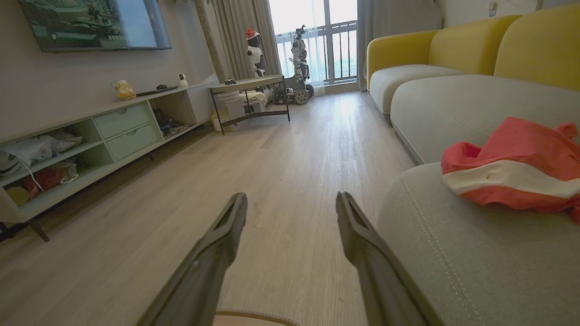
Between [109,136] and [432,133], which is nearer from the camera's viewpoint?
[432,133]

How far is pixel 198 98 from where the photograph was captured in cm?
225.6

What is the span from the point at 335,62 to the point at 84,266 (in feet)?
12.85

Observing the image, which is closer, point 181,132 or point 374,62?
point 181,132

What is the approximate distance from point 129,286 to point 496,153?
1.04 m

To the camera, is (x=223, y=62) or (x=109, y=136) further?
(x=223, y=62)

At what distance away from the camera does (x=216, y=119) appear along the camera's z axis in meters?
2.47

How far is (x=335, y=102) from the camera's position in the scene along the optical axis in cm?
298.8

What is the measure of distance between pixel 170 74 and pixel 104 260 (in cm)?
218.2

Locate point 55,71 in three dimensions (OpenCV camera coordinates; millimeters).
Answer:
(-1624, -637, 1502)

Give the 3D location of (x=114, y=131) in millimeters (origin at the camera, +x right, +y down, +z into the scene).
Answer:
(-1133, -204, 1449)

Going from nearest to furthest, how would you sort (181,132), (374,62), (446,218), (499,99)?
(446,218)
(499,99)
(181,132)
(374,62)

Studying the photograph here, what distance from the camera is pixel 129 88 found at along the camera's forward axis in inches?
71.46

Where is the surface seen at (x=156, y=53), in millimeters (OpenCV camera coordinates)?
(-1403, -1162, 2362)

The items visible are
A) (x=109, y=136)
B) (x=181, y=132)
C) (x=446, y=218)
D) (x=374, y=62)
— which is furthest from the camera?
(x=374, y=62)

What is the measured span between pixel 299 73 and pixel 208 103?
4.923 ft

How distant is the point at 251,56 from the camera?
9.966ft

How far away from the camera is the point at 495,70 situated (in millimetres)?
1327

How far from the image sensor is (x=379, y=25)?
315.5cm

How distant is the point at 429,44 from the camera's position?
7.731 feet

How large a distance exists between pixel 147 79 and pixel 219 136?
0.88 m

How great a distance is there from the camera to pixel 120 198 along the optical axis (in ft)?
4.59

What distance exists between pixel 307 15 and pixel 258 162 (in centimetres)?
303.6
